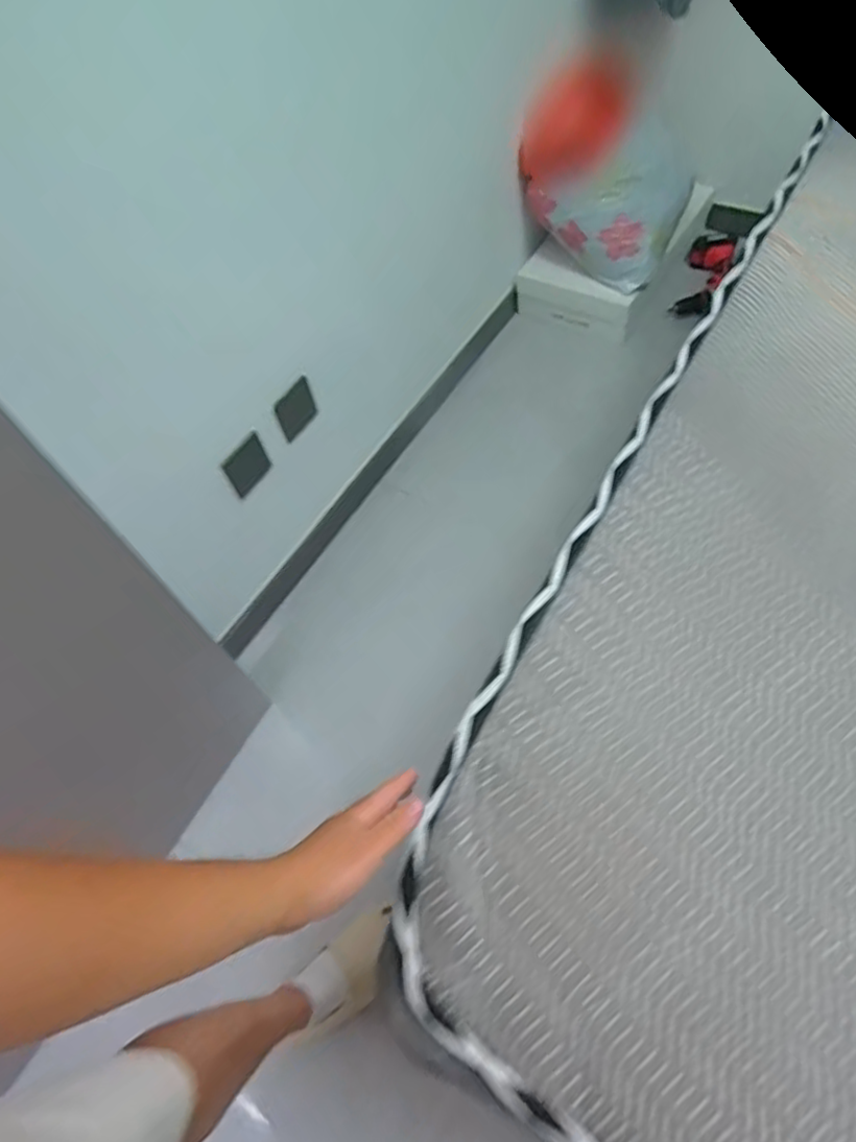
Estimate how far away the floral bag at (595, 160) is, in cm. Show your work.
Endpoints: (541, 91), (662, 259)
Physical size ≈ 41.2 cm
Size in the image = √((662 − 541)² + (259 − 91)²) = 207 px
Focal length ≈ 680 px
Depth = focal length × physical size ÷ size in the image = 680 × 41.2 ÷ 207 = 135.3 cm
